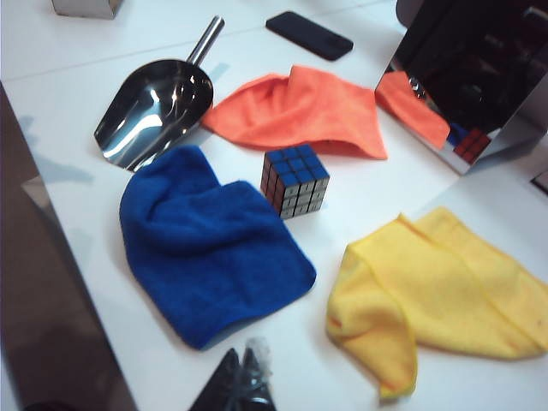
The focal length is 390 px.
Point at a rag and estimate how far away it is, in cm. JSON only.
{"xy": [210, 243], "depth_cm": 39.0}
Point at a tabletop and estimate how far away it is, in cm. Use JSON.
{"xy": [359, 200], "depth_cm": 49.2}
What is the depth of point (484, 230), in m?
0.49
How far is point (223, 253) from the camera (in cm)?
39.9
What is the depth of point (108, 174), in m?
0.47
